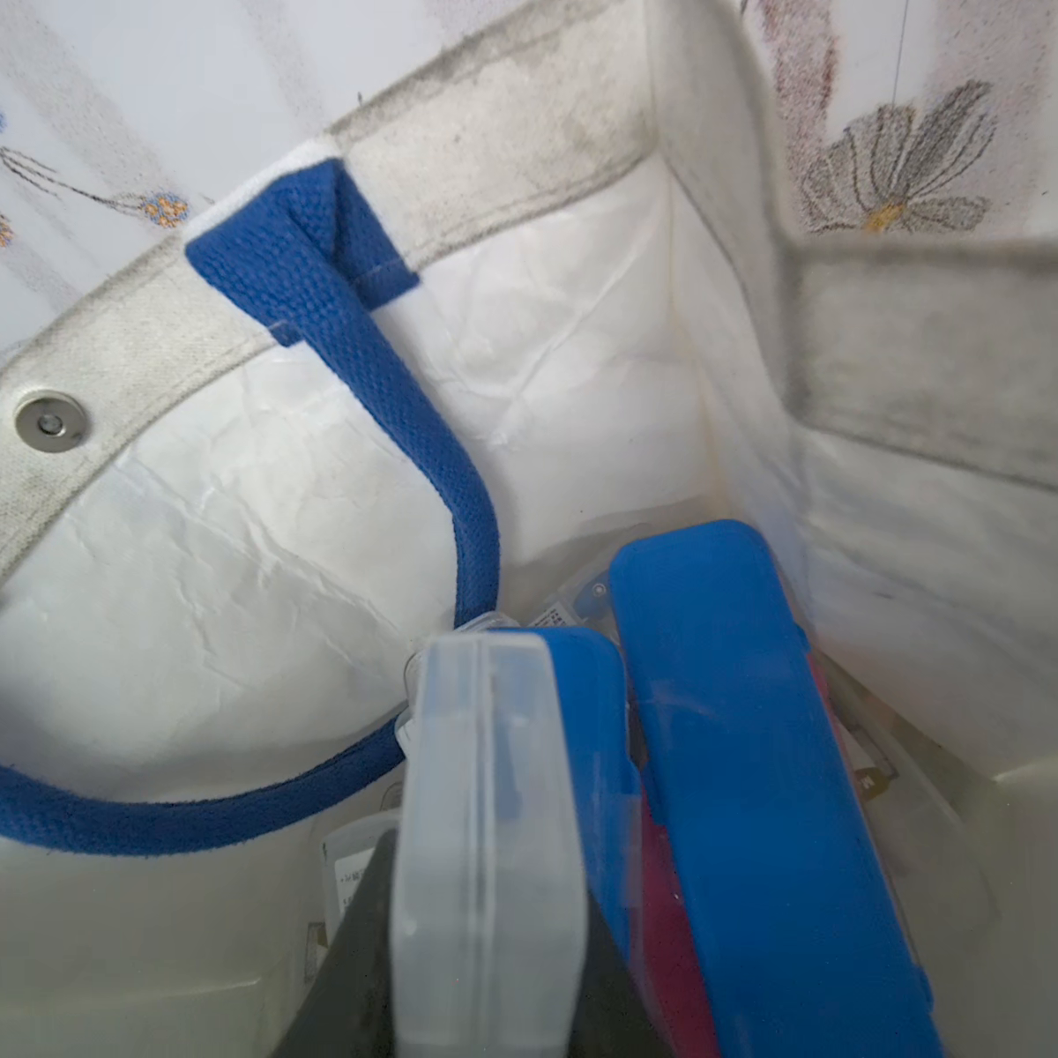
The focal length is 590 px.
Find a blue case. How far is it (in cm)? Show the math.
Location: (814, 979)
Opposite edges: (669, 833), (850, 780)
Size in pixels = √((850 − 669)² + (833 − 780)²) = 189 px
True size ≈ 4.7 cm
Distance = focal length × true size / size in pixels = 590 × 4.7 / 189 = 14.7 cm
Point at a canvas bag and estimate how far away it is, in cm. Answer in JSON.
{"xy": [1002, 435], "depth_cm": 6.4}
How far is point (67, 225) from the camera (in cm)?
32.4
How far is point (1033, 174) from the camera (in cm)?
28.2
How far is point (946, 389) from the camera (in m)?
0.064
